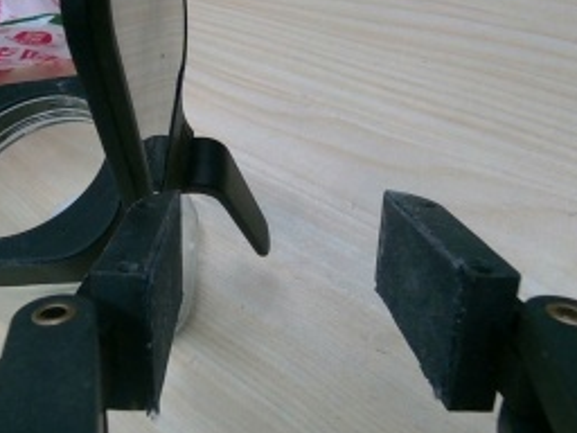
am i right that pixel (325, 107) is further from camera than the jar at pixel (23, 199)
Yes
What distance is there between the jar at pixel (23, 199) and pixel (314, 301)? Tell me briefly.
The distance is about 4.8 inches.
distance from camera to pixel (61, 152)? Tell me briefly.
Roughly 7.5 inches from the viewpoint.
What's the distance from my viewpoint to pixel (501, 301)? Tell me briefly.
About 3.0 inches.
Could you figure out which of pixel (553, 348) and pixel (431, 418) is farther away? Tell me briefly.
I'd go with pixel (431, 418).
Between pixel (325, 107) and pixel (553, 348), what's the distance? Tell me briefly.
7.9 inches
